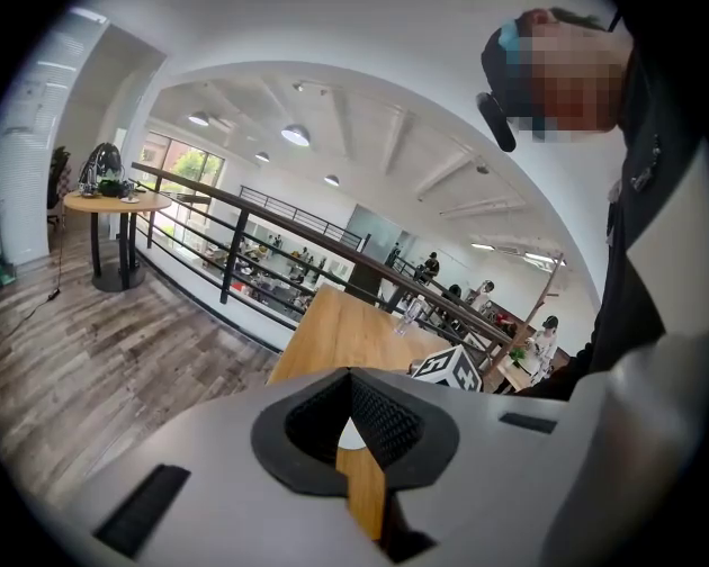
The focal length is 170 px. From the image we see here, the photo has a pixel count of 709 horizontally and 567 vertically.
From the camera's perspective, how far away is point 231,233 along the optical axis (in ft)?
17.571

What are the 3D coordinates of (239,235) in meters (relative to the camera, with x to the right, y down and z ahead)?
(-0.857, -0.359, 1.092)

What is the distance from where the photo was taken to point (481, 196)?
352.7 cm

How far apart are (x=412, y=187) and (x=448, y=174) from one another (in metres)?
2.343

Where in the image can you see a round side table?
(111, 205)

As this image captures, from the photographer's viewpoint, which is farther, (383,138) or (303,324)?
(383,138)

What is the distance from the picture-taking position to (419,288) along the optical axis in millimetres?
1157

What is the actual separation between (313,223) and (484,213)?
6.038m

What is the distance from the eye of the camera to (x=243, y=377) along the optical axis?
914mm

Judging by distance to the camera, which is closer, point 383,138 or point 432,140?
point 432,140

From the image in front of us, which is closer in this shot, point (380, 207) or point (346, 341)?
point (346, 341)

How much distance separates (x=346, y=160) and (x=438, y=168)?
3.427 meters

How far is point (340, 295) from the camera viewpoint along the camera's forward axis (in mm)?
944

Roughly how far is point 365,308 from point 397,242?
21.038 ft

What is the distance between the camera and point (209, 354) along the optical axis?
2.925ft

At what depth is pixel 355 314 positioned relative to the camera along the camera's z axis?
2.700 feet

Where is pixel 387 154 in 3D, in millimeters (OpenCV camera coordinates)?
(975, -3730, 4178)

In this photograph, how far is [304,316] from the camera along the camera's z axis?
0.606 meters
